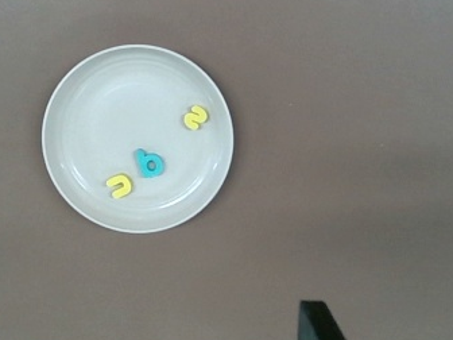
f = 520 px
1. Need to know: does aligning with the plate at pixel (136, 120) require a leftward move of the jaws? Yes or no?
yes
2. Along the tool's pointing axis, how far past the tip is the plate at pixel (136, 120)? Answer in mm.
Along where the gripper points, the separation between its tips and the plate at pixel (136, 120) is 397 mm.
